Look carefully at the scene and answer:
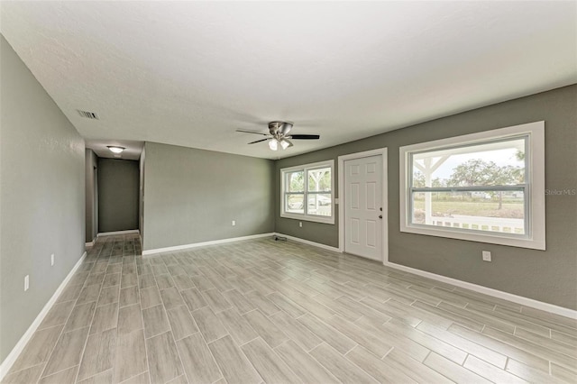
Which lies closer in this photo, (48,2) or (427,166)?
(48,2)

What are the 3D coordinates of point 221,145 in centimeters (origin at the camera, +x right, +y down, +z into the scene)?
(-155, -107, 488)

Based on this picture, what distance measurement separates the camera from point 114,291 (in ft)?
9.18

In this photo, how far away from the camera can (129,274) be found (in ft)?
11.1

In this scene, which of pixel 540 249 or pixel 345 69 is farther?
pixel 540 249

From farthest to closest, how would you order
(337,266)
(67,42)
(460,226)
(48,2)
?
(337,266) → (460,226) → (67,42) → (48,2)

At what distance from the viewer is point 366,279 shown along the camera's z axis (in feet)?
10.5

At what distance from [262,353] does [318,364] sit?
17.8 inches

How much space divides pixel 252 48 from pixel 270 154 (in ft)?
13.9

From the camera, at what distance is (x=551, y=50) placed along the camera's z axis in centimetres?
171

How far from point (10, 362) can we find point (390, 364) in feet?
9.30

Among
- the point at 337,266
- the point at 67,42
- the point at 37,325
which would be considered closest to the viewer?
the point at 67,42

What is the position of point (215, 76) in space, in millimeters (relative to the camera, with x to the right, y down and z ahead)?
(-697, -1113, 2029)

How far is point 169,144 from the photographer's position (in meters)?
4.79

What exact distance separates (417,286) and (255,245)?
3556mm

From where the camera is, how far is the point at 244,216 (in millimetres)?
6023

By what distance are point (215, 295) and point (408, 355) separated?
2.17 m

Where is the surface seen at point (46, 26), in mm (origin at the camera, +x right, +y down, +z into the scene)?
(-1641, -1121, 1432)

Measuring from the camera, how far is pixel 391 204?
3.79 meters

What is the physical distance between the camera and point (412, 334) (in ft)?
6.37

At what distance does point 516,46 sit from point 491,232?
2.15 metres

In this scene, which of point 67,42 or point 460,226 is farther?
point 460,226

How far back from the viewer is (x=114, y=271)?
349 centimetres
